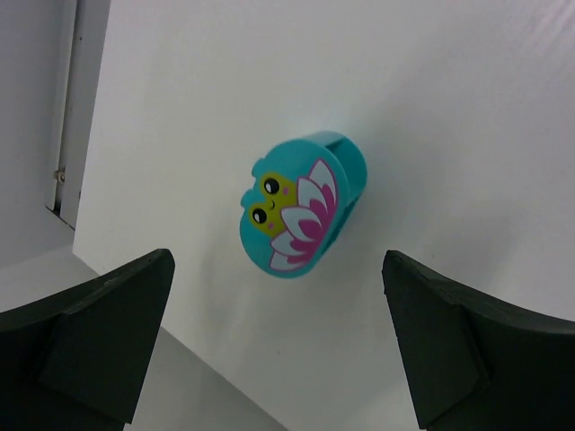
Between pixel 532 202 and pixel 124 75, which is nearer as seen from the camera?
pixel 532 202

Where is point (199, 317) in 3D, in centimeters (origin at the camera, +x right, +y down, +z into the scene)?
(-6.1, 6.6, 23.8)

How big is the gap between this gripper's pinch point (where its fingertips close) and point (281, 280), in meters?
0.05

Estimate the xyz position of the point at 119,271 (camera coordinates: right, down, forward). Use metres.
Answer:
(-0.057, 0.017, 0.117)

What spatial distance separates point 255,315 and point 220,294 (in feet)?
0.09

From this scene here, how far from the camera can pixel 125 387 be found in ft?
0.36

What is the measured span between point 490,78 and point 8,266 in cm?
40.4

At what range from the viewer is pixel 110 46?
19.5 centimetres

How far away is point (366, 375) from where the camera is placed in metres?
0.20

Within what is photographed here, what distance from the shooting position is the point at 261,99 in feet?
0.55

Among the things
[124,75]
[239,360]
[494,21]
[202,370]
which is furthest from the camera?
[202,370]

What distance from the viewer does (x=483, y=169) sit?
5.37 inches

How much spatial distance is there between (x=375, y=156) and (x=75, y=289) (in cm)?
12.2

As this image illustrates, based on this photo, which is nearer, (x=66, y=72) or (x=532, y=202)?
(x=532, y=202)

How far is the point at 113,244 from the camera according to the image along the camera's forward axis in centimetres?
25.3

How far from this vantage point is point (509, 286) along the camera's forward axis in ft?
0.48

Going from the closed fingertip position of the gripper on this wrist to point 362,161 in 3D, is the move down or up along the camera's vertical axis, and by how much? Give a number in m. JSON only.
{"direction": "up", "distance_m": 0.042}

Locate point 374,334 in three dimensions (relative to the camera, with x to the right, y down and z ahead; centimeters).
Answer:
(4.4, 6.0, 18.3)

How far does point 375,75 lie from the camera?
14.2 cm

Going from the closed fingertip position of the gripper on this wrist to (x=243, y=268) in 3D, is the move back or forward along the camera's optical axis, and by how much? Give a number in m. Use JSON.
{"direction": "forward", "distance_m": 0.057}

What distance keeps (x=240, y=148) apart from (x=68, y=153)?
0.561 ft

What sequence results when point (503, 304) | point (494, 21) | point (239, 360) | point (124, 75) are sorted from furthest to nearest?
1. point (239, 360)
2. point (124, 75)
3. point (494, 21)
4. point (503, 304)

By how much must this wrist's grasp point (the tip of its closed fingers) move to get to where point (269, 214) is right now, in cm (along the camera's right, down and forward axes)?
(-0.3, -1.9, -0.3)

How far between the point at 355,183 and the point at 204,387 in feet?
0.79

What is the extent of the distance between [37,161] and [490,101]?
1.046 feet

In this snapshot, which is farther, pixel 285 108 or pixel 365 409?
pixel 365 409

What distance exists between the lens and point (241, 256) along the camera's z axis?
0.671 ft
